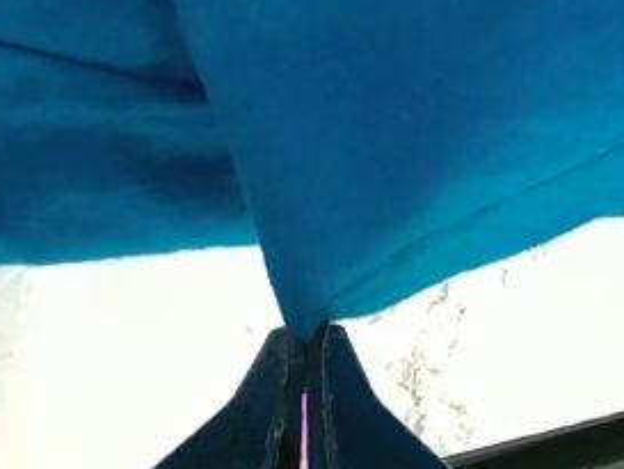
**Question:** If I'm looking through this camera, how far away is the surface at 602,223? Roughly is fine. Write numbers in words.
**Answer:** Twenty-four centimetres.

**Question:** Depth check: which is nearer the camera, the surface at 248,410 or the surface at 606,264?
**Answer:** The surface at 248,410.

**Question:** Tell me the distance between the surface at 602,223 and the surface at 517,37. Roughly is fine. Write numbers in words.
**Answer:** Eleven centimetres.

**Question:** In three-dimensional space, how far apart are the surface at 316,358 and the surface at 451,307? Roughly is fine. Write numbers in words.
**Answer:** Eleven centimetres.

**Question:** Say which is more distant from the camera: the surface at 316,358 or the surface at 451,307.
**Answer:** The surface at 451,307.

